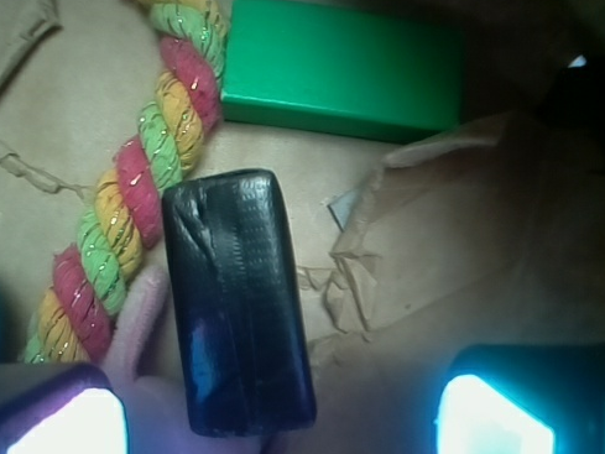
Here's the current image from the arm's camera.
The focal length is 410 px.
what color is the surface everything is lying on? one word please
brown

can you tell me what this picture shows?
a black wrapped block, a green block and a colorful twisted rope lie on a torn brown paper-like surface, with the gripper's brightly lit tips at the bottom edge.

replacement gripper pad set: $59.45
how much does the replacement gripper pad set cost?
the replacement gripper pad set costs $59.45.

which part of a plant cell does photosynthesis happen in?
the chloroplast

Checking: how far is pixel (212, 345) from my camera right now (cm)? Number only.
6.7

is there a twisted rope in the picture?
yes, there is

